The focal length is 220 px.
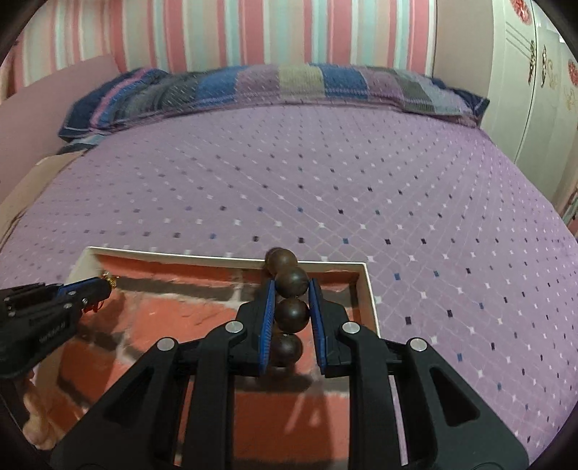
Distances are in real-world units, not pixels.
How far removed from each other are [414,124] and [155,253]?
0.782 meters

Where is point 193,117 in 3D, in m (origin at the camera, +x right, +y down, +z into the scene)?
(-0.344, -0.405, 0.677)

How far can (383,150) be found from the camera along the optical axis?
428 mm

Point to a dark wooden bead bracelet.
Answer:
(291,313)

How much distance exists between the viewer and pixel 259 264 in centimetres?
19.9

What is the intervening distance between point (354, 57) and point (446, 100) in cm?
66.6

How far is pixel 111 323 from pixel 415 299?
322 millimetres

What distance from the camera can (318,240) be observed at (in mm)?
257

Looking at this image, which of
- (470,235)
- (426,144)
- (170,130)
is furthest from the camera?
(170,130)

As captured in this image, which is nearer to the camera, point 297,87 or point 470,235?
point 470,235

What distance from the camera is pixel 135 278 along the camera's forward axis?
0.211 metres

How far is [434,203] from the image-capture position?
303mm

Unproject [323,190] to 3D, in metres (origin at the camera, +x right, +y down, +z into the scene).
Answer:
(0.050, -0.058, 0.323)

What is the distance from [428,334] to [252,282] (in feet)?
0.596

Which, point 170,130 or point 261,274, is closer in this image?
point 261,274

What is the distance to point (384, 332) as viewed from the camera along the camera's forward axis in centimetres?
17.5

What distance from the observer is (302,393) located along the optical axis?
0.140 metres

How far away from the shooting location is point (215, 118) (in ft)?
2.055
